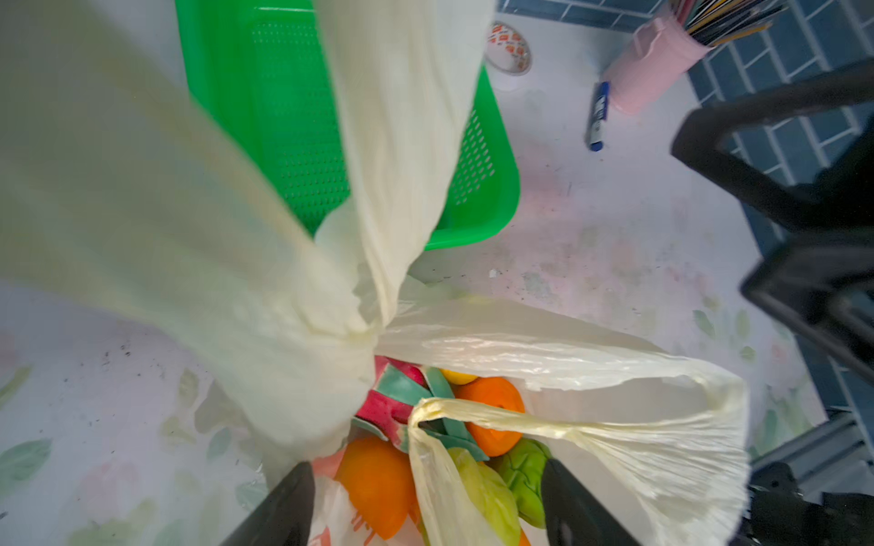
The axial distance from the jaws to the pink dragon fruit @ <393, 401> is 13.0 centimeters.
Relative to the gripper, the pink dragon fruit @ <393, 401> is on the left.
